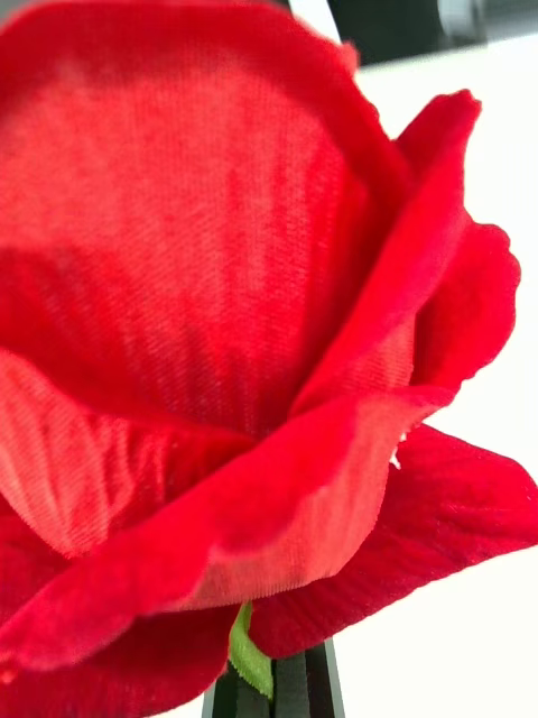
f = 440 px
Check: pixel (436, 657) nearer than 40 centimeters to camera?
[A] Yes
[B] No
A
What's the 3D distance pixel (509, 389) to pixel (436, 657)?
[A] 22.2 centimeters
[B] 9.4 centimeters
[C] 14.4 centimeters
C
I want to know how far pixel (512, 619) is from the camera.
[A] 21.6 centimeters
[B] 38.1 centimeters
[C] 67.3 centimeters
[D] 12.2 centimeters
A
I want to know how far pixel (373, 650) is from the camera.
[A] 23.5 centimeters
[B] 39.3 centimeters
A
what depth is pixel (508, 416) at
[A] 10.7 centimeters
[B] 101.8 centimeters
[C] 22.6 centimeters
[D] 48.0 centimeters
C
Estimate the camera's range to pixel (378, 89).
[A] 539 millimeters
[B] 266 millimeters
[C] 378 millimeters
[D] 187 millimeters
B
